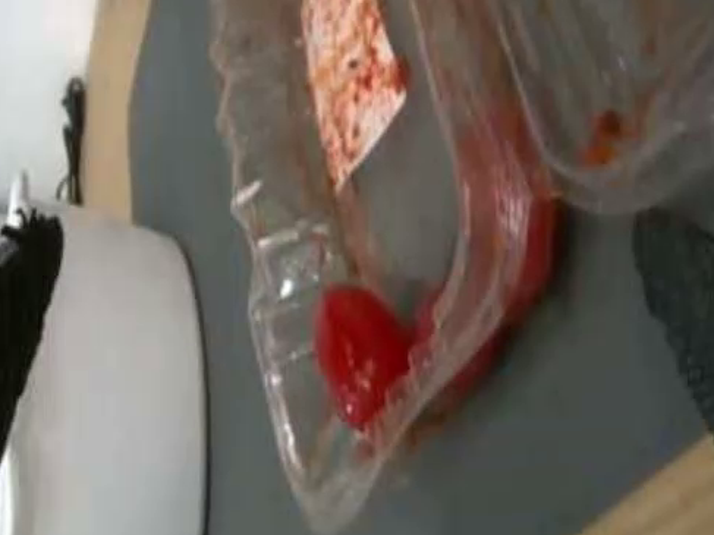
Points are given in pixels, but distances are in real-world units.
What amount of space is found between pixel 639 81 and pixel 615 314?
0.04 meters

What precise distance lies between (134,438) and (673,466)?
23.7 cm

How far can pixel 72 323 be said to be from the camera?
1.019 feet

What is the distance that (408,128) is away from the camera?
20.7 centimetres

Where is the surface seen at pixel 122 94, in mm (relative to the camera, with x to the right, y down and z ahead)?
(-210, -116, 619)

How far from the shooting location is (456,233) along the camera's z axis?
0.601 feet

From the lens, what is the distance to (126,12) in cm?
61.8

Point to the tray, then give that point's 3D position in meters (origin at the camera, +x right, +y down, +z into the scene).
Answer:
[420,195], at (0.017, -0.015, 0.202)

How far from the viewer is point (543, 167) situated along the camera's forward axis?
0.16 metres

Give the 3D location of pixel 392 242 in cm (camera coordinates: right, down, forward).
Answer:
(1.0, -0.6, 21.3)

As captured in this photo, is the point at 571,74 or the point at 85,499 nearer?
the point at 571,74

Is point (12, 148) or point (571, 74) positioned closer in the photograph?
point (571, 74)

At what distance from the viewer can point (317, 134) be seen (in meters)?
0.25

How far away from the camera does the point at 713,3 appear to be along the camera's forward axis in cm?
13.0

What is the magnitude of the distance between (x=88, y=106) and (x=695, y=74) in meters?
0.79

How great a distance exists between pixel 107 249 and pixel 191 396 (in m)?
0.07

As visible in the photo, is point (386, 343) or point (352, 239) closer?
point (386, 343)

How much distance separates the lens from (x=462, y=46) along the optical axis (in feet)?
0.57
